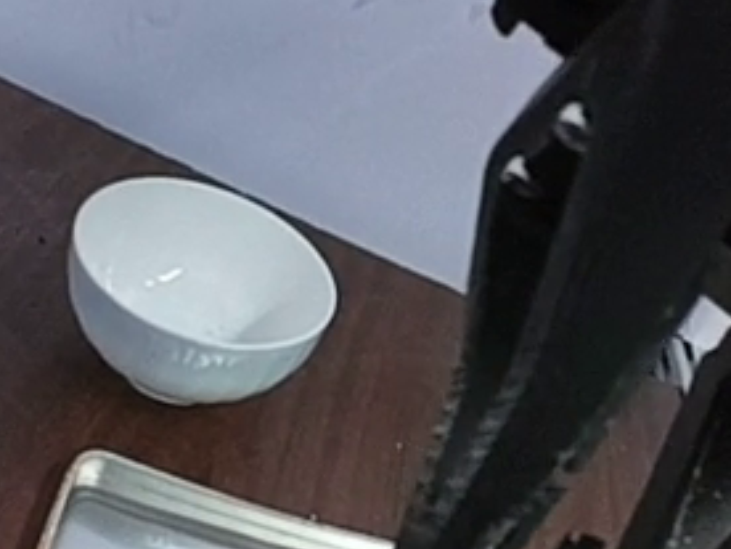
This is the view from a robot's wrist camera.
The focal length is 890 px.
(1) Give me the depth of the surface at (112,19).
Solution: 600 mm.
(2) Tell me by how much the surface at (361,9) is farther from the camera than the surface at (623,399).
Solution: 483 mm.
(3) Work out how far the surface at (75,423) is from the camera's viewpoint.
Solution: 362 mm.
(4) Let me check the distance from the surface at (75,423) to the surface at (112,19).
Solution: 343 mm.
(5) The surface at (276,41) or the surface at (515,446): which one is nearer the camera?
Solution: The surface at (515,446).
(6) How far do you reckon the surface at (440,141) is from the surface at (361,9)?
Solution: 107 mm.
